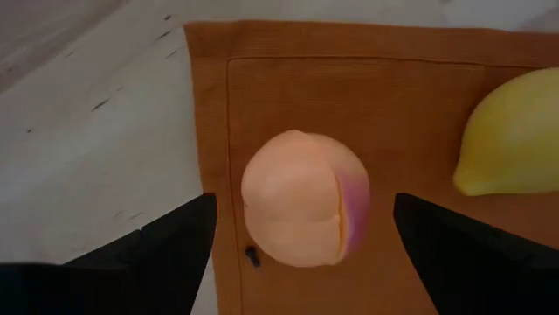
Input: An instruction says 'move ___ from the lemon to reach the round fruit seen at (304, 210)' in the camera's view. Which word would make it wrong, right or left?
Output: right
Input: Setting something down next to the lemon but not between the round fruit seen at (304, 210) and the lemon, which side of the lemon should it go, right or left?
Output: right
